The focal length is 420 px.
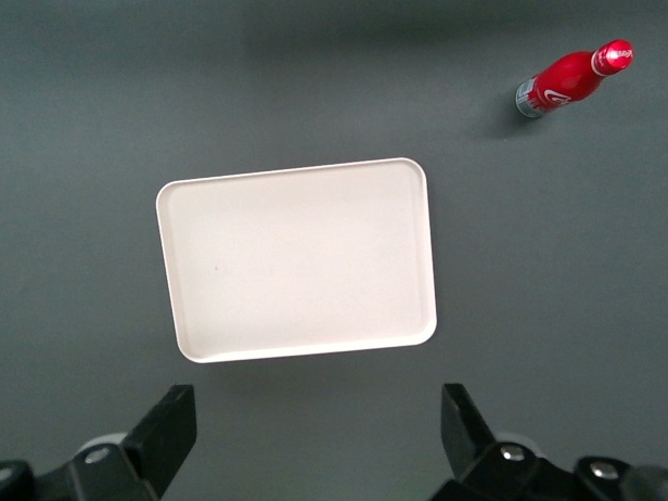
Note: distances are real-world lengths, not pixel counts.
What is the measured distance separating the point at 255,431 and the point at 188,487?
0.471 feet

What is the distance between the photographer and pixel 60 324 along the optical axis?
61.6 cm

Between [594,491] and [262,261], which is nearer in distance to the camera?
[594,491]

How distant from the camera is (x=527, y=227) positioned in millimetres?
580

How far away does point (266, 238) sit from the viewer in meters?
0.59

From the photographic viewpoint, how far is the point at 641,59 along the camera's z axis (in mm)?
546

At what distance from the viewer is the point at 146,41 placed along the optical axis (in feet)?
1.83

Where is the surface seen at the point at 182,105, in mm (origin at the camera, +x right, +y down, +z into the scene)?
(-206, -198, 569)

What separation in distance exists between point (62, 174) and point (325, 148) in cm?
37.1

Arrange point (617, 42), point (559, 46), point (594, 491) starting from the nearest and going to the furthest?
point (594, 491), point (617, 42), point (559, 46)

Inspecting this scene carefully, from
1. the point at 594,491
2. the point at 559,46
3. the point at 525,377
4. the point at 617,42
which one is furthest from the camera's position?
the point at 525,377

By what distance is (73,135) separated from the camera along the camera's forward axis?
0.58 m

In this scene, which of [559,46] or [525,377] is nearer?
[559,46]

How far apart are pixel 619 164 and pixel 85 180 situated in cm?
74.4

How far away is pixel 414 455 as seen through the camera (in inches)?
24.74

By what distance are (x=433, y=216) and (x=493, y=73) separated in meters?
0.21

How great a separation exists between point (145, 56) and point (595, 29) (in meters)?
0.60

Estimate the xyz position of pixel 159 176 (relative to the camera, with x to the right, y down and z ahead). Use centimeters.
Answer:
(-24.2, -10.4, 58.3)

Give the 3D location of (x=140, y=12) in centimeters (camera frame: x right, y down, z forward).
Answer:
(-25.8, -31.8, 55.3)

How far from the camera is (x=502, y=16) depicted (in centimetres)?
54.3

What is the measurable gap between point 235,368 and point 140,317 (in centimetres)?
15.7

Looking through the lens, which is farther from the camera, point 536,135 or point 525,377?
point 525,377

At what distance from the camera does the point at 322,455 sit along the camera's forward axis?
0.63 m
